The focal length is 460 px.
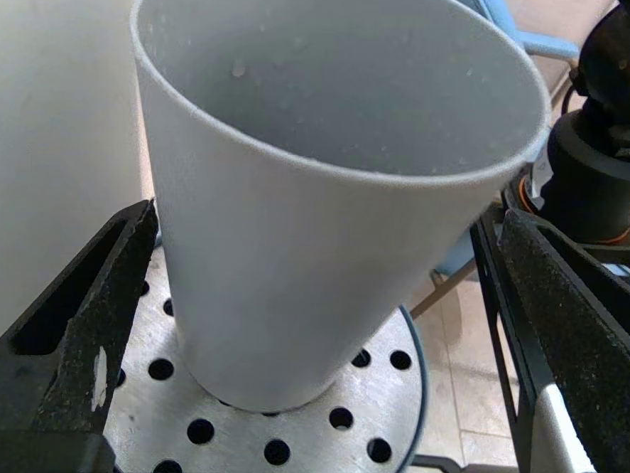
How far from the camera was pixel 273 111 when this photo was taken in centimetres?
11.5

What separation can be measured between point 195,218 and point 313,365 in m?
0.055

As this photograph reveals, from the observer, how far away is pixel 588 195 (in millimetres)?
339

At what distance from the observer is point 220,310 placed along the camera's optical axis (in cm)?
10.0

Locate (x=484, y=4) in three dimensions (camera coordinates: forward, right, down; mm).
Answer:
(588, 212, -291)

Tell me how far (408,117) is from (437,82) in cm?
1.1

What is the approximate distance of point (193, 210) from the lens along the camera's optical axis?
0.080 metres

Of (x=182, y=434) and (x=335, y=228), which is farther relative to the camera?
(x=182, y=434)

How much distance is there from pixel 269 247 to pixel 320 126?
0.172ft

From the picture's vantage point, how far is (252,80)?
0.109 meters

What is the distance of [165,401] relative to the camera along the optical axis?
148 mm

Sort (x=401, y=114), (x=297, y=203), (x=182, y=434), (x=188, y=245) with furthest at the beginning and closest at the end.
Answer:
(x=182, y=434) > (x=401, y=114) > (x=188, y=245) > (x=297, y=203)

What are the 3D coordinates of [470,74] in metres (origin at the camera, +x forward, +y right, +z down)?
(0.097, 0.032, -0.033)

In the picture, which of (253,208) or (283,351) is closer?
(253,208)

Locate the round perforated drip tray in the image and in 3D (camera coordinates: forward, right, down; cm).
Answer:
[330,428], at (15.0, 0.5, 6.2)

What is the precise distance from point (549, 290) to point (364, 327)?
0.041m

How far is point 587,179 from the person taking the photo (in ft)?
1.089

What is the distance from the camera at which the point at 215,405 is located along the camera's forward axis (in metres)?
0.150
